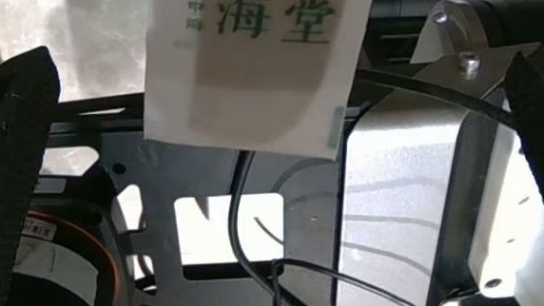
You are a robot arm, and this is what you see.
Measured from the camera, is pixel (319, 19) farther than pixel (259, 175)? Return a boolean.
false
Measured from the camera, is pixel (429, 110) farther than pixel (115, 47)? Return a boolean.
false
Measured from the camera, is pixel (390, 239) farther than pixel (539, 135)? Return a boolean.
true
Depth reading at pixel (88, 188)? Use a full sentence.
Pixel (88, 188) sits 0.294 m from the camera.
